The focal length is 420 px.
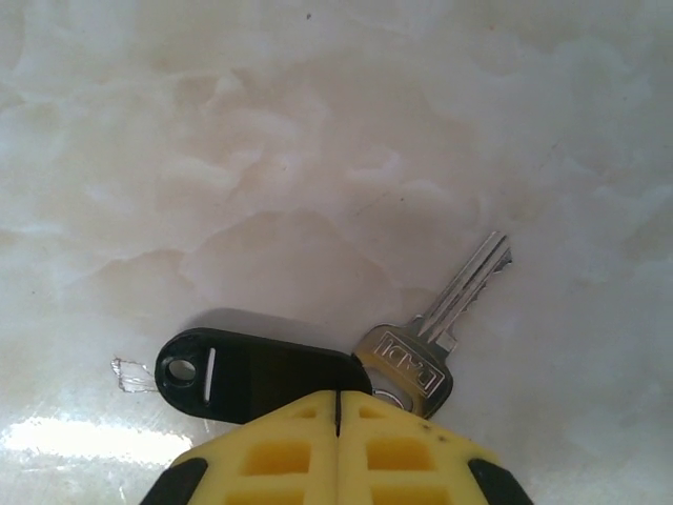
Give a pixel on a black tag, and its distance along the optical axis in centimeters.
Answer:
(252, 374), 9.4 centimeters

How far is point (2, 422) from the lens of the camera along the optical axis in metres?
0.094

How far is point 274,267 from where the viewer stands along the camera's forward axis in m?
0.097

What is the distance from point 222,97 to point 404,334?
0.070 metres

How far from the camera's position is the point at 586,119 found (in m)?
0.100

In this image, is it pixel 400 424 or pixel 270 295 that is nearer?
pixel 400 424

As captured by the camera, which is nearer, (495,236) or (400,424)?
(400,424)

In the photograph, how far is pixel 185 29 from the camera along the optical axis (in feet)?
0.307

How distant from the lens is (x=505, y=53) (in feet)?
0.323

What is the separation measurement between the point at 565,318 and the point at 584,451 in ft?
0.113

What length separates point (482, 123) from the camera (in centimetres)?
9.9

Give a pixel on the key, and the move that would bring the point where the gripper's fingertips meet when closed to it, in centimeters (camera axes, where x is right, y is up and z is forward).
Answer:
(464, 288), offset (3.0, 2.8, 0.6)

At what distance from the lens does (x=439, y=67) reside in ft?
0.320

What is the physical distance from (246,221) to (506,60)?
0.239 ft

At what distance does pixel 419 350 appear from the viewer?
0.325 feet

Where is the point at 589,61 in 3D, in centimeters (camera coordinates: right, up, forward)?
(6.2, 4.8, 10.0)

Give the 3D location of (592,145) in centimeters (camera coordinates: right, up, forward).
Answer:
(6.3, 2.7, 10.1)

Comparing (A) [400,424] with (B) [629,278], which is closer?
(A) [400,424]

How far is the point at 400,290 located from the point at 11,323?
3.53 inches
